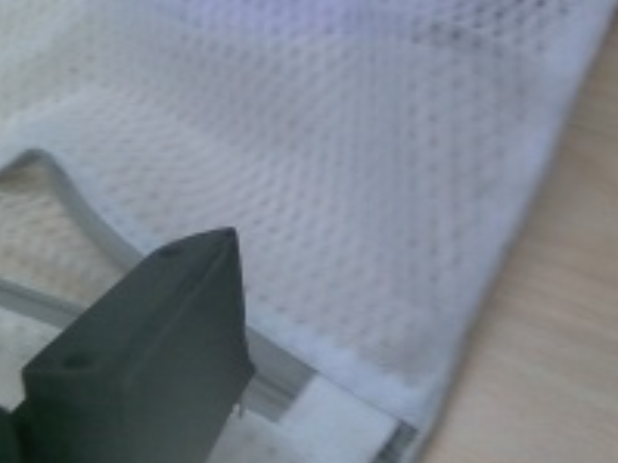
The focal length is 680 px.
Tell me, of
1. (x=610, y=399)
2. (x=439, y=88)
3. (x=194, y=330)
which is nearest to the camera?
(x=194, y=330)

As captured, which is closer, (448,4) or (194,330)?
(194,330)

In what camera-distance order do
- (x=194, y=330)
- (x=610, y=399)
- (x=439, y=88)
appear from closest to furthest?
(x=194, y=330) → (x=610, y=399) → (x=439, y=88)

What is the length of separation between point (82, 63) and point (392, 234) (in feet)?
0.50

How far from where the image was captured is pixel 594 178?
0.18 metres

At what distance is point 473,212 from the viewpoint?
0.578 ft

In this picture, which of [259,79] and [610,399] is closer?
[610,399]

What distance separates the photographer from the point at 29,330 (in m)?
0.21

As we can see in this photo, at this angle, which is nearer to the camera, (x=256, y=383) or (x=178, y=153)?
(x=256, y=383)

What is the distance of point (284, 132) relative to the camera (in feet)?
0.72

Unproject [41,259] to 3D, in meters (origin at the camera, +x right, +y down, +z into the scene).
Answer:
(-0.080, 0.008, 0.226)

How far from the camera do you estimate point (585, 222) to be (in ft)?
0.59

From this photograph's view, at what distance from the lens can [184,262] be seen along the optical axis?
0.306 ft

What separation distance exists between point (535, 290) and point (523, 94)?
56 millimetres

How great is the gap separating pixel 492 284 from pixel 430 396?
0.04 metres

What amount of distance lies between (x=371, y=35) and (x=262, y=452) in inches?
5.14

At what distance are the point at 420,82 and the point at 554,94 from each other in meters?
0.04

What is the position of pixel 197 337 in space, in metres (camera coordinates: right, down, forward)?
(-0.013, 0.013, 0.087)

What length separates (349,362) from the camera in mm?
170

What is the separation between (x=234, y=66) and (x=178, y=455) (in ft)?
0.57

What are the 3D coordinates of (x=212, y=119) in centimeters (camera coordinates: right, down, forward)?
(-3.0, -3.7, 23.4)

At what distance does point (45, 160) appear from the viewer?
239mm

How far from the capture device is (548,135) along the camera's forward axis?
179 millimetres
